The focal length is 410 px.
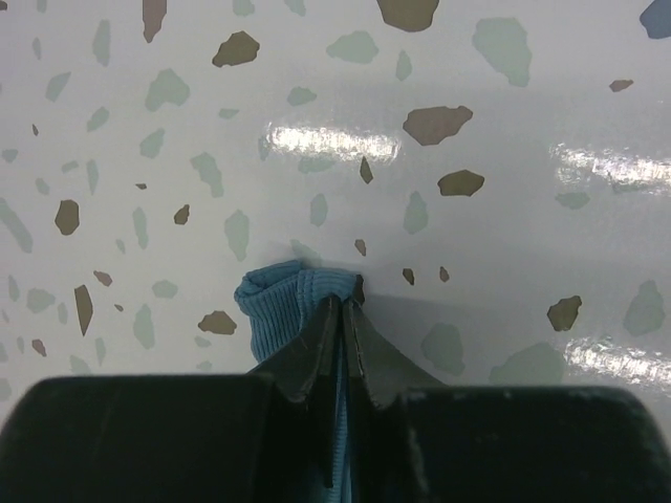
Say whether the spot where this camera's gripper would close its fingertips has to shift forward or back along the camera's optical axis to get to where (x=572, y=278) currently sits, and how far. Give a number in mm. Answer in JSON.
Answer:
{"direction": "back", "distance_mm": 23}

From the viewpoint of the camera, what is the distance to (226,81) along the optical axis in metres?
0.151

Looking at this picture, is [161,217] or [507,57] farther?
[161,217]

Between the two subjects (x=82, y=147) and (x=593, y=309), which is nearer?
(x=593, y=309)

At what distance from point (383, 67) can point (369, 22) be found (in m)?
0.015

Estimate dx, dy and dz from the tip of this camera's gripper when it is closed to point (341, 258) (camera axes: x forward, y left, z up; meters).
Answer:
(0.001, 0.000, 0.018)

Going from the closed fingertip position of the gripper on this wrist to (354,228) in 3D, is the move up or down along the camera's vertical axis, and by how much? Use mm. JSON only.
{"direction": "up", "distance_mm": 28}

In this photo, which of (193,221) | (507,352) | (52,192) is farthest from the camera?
(52,192)

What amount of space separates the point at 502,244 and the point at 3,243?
0.789 feet

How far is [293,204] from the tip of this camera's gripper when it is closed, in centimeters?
4.1

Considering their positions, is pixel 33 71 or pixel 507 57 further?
pixel 33 71

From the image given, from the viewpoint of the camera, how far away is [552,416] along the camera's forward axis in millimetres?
32

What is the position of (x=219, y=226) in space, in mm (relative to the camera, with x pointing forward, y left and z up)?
(165, 50, 12)

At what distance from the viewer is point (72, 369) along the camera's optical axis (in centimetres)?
21.3

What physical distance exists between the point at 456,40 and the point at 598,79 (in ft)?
0.135

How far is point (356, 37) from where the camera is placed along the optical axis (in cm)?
13.3

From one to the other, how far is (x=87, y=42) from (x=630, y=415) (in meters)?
0.213

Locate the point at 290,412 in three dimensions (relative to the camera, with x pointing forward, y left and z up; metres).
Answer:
(0.043, 0.006, -0.016)

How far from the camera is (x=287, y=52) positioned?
141mm

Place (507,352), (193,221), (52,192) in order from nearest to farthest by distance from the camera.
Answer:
1. (507,352)
2. (193,221)
3. (52,192)

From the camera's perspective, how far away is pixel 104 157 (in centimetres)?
17.7

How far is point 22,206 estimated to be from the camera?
20.1cm

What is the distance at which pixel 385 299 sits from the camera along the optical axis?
0.484 ft

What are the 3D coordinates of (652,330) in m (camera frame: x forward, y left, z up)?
(0.122, -0.092, -0.022)

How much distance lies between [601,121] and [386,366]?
9.4 cm

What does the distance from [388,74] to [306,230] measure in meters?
0.060

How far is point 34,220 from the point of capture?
200 mm
